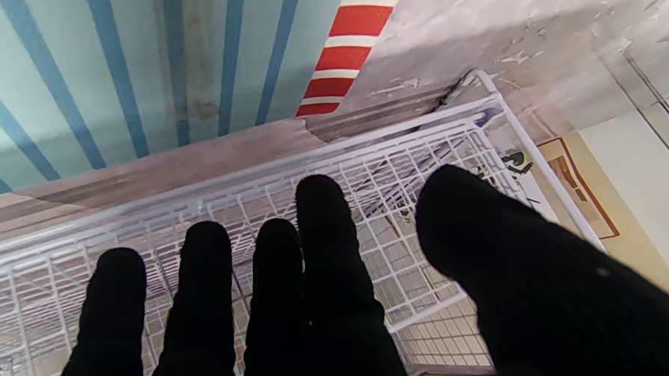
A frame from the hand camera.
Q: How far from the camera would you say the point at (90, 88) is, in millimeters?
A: Roughly 119 millimeters from the viewpoint.
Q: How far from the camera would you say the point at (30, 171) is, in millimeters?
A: Roughly 142 millimeters from the viewpoint.
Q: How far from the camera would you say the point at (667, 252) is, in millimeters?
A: Roughly 647 millimeters from the viewpoint.
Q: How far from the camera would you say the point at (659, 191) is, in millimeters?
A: Roughly 701 millimeters from the viewpoint.
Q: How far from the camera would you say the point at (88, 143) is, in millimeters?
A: Roughly 142 millimeters from the viewpoint.
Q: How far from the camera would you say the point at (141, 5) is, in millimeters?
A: Roughly 102 millimeters from the viewpoint.
